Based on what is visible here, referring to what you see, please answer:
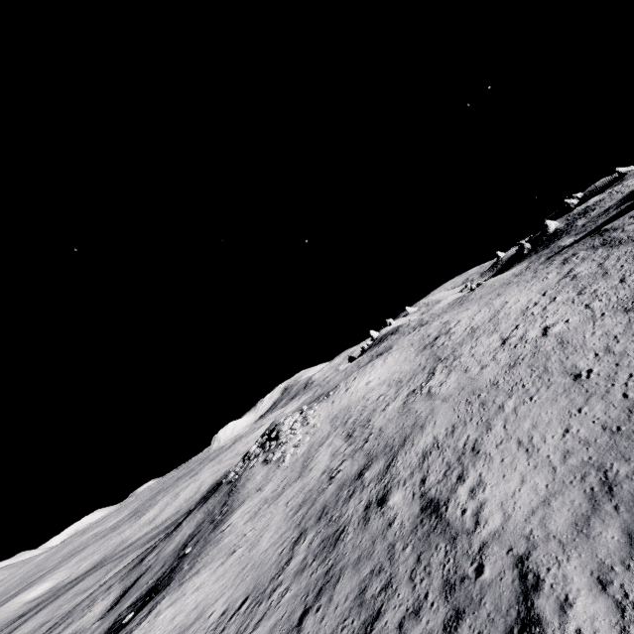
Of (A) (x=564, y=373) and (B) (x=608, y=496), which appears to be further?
(A) (x=564, y=373)

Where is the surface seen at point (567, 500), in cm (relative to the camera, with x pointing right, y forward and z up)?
(805, 1019, -593)

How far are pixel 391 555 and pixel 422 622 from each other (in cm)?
328

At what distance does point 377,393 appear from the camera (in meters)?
31.7

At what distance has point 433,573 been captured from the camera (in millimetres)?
10788

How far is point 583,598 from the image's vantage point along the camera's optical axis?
7.53 metres

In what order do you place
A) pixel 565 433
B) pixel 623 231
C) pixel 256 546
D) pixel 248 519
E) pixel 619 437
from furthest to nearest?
1. pixel 623 231
2. pixel 248 519
3. pixel 256 546
4. pixel 565 433
5. pixel 619 437

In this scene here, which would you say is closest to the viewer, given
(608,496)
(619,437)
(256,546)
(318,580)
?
(608,496)

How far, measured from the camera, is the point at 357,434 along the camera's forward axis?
1034 inches

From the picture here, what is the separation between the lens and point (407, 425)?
22.2m

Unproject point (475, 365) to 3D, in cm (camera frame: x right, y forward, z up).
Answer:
(1198, 2390, -372)

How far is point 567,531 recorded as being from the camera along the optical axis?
9284 mm

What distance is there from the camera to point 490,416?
671 inches

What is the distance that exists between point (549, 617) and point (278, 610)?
36.1 feet

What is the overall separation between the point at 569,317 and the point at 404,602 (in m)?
20.4

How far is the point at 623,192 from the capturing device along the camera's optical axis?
56960mm

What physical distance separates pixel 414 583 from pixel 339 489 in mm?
9588

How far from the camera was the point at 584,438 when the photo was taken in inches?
473

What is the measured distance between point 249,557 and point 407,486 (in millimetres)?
11305

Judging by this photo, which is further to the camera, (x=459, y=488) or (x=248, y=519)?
(x=248, y=519)

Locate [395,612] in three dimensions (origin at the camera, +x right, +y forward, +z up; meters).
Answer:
(2.56, 10.28, -9.63)

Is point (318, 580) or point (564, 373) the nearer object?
point (318, 580)

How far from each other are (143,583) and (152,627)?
13.1 meters
